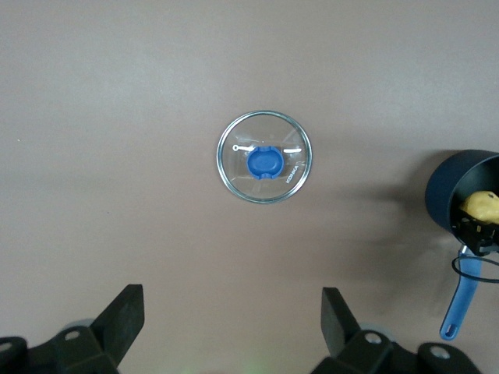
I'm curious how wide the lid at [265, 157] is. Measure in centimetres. The lid at [265, 157]: about 17.3 centimetres.
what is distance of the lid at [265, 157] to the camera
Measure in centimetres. The depth is 50.1 centimetres.
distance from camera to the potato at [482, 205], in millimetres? I'd say 474 millimetres.
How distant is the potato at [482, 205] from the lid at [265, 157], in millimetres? They're about 352 millimetres apart.
